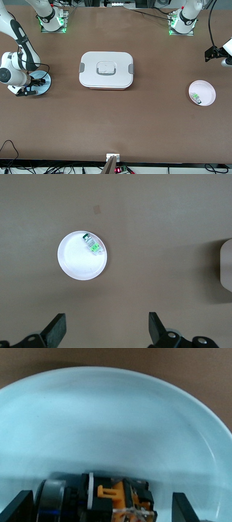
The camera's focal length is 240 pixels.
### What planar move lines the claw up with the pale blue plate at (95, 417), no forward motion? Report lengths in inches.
Left 0 in, up 2 in.

